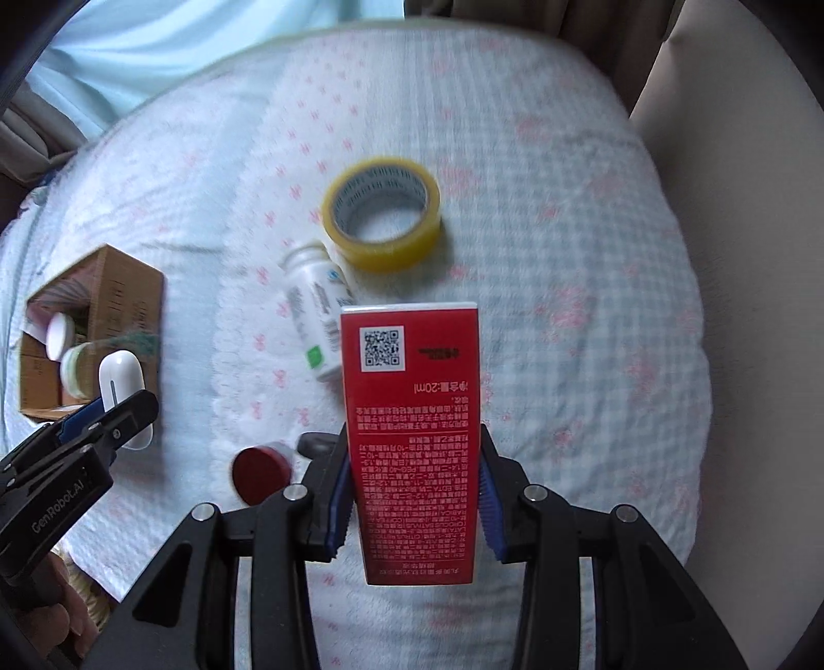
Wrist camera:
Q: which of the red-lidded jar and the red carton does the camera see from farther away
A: I think the red-lidded jar.
